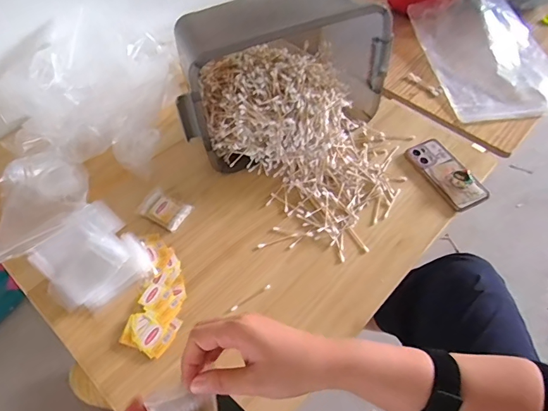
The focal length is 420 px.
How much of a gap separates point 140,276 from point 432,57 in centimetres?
85.6

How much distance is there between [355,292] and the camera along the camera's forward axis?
0.68 metres

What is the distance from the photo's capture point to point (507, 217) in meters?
1.50

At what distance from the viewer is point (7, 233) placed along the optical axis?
0.70 meters

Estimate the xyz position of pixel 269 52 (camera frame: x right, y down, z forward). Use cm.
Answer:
(-0.8, -29.9, 81.2)

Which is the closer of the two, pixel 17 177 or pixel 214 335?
pixel 214 335

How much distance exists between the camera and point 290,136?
0.77 m

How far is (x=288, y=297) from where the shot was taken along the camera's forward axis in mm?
677

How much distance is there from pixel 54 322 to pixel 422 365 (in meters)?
0.55

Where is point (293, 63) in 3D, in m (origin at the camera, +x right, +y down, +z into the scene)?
(0.035, -0.257, 0.753)

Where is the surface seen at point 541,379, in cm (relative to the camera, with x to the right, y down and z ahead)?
(22.0, 14.3, 34.1)

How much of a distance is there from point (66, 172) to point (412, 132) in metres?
0.74

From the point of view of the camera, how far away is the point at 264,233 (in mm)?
730

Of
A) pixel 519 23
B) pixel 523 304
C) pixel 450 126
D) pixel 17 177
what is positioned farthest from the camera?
pixel 523 304

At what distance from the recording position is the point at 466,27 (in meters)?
1.07

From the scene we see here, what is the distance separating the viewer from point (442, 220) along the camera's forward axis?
762 millimetres

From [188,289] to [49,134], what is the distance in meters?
0.39

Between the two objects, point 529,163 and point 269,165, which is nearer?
point 269,165

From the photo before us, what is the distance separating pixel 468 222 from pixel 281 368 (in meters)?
1.32

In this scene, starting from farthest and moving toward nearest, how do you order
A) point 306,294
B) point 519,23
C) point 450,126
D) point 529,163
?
point 529,163, point 519,23, point 450,126, point 306,294

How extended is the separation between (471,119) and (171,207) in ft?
2.26

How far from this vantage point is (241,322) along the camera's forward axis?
0.35 m

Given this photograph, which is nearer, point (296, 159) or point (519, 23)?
point (296, 159)
